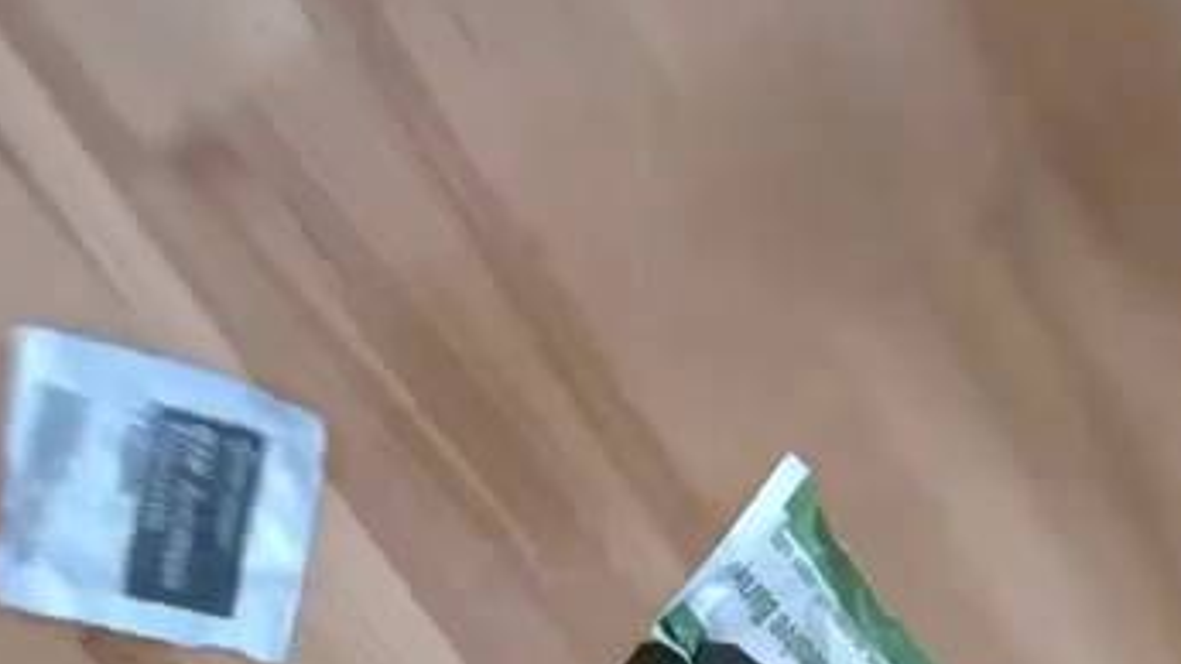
For a two-finger grasp, how wide is the squarish white packet near x=159, y=456? I need it in millimeters. 56
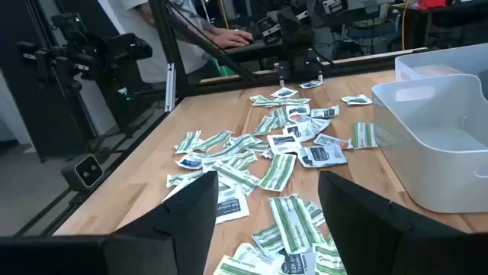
For a two-finger grasp, how wide is the green-and-white strip packet near x=273, y=182? I need it in millimeters. 32
